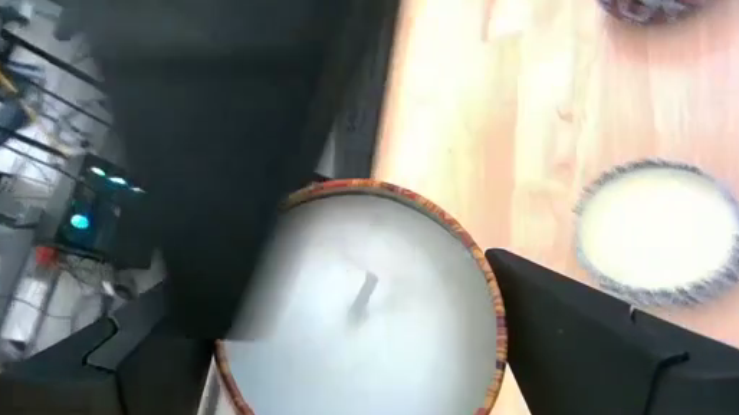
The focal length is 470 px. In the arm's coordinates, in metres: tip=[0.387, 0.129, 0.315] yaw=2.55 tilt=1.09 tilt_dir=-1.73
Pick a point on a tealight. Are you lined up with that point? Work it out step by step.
Tealight: pixel (358, 310)
Going straight down, the gripper lands at: (346, 269)
Error right in the picture ≈ 0.005 m
Error up in the picture ≈ -0.012 m
Picture right, in the arm's axes = (cos(yaw), sin(yaw)) = (cos(2.55), sin(2.55)) = (-0.830, 0.558)
Picture up, in the arm's axes = (-sin(yaw), cos(yaw)) = (-0.558, -0.830)
Move = error right × picture right + error up × picture up = 0.005 × (-0.830, 0.558) + (-0.012) × (-0.558, -0.830) = (0.003, 0.013) m
New position = tip + move = (0.387, 0.129) + (0.003, 0.013) = (0.390, 0.142) m
Length of the move = √(0.003² + 0.013²) = 0.013 m
Lined up (within 0.02 m)? 0.013 < 0.02, so yes
